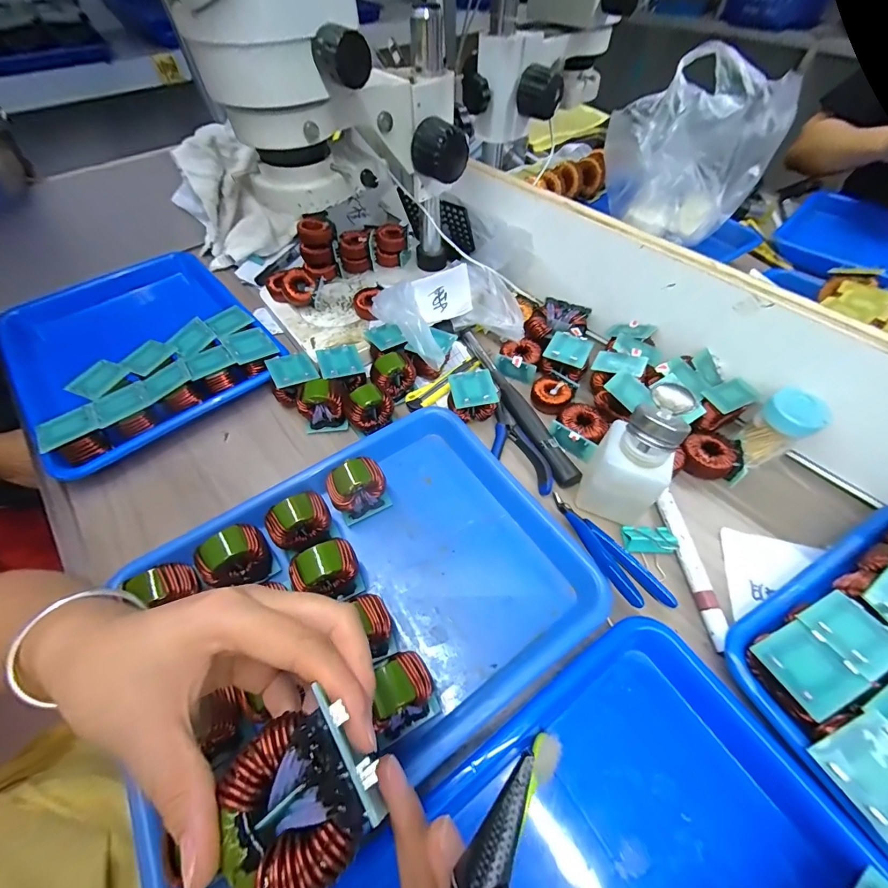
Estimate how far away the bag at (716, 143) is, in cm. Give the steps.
Edges: (740, 53), (636, 228)
Actual span ~ 28.6 cm
Span in pixels = sqrt((740 - 636)**2 + (228 - 53)**2) = 204 px
Focal length ~ 380 px
Depth = focal length * actual span / span in pixels = 380 * 28.6 / 204 = 53.3 cm
